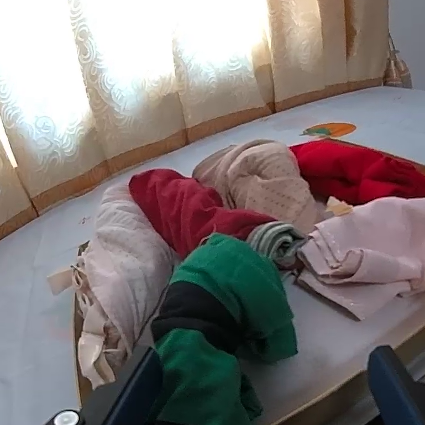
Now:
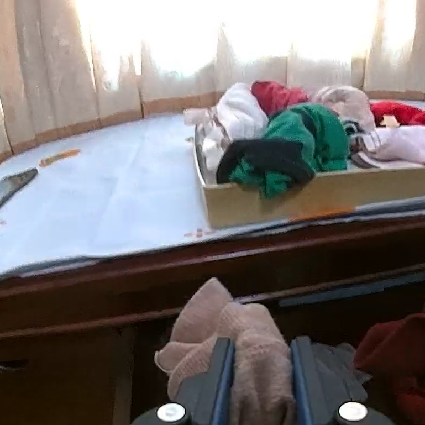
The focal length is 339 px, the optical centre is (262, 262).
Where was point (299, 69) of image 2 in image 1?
[196, 102]
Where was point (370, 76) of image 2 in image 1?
[280, 82]
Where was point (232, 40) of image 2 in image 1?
[106, 94]
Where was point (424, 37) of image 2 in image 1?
[333, 20]
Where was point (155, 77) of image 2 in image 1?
[35, 164]
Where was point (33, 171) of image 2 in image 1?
out of view
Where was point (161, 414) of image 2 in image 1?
on the gripper
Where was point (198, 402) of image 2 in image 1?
on the gripper
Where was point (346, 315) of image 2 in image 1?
out of view
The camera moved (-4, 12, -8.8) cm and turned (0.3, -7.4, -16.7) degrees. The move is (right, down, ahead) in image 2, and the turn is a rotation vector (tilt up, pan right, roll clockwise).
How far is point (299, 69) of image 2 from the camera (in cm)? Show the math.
Same point in image 1: (196, 102)
Lens distortion: too large to triangulate
Estimated depth ~ 64.1 cm
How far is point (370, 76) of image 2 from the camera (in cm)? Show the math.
Same point in image 1: (280, 82)
Lens distortion: too large to triangulate
Estimated depth ~ 66.8 cm
